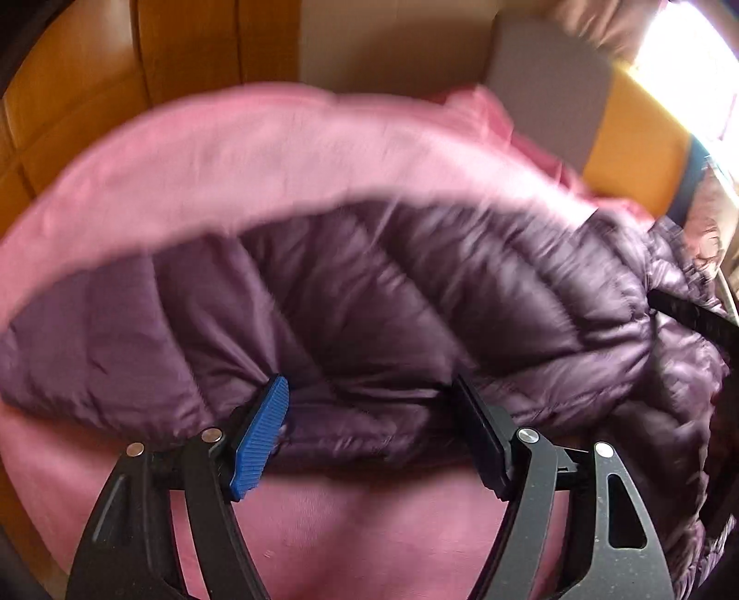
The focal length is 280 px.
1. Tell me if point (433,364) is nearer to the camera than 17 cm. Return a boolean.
true
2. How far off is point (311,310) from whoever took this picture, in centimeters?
11.8
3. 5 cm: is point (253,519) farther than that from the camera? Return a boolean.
true
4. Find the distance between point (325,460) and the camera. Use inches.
3.7
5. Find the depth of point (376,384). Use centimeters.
10.7
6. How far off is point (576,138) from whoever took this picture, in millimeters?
558
